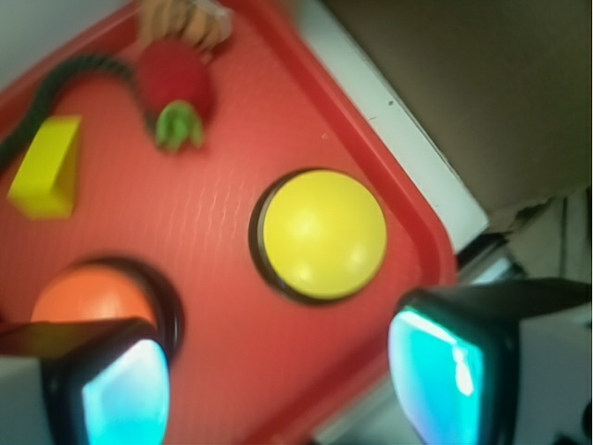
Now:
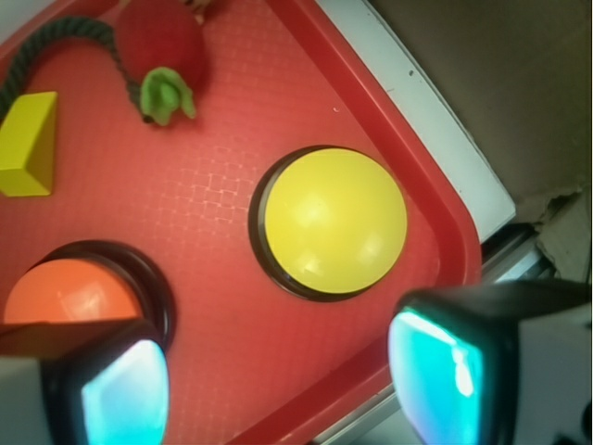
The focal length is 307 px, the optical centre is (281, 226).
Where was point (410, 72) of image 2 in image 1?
[390, 103]
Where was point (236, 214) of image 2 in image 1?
[238, 229]
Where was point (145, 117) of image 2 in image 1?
[158, 144]
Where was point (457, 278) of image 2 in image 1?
[435, 283]
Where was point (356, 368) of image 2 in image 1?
[347, 367]
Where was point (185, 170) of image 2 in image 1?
[192, 191]
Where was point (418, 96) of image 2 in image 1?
[397, 123]
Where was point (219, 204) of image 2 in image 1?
[222, 221]
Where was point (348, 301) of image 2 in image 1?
[339, 306]
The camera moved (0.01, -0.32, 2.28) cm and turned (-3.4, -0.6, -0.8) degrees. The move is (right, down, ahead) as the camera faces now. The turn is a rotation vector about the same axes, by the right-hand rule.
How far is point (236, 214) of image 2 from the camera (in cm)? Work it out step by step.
In image 1: (238, 229)
Lens distortion: small
Without the rotation = (238, 229) rotated by (3.4, 0.6, 0.8) degrees = (241, 210)
Shift in x = 241 − 236 = 5 px, too small to triangulate
Depth by eye ≈ 18.0 cm
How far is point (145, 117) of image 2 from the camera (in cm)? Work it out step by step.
In image 1: (158, 144)
Lens distortion: small
Without the rotation = (158, 144) rotated by (3.4, 0.6, 0.8) degrees = (161, 123)
Shift in x = 161 − 145 = 16 px
Pixels from centre = 161 − 281 = -120 px
Depth = (focal length × move right − pixels from centre × move ahead) / shift = (307 × 0.01 − (-120) × 2.28) / 16 = (3.07 − (-273.6)) / 16 = 276.67 / 16 = 17.3 cm
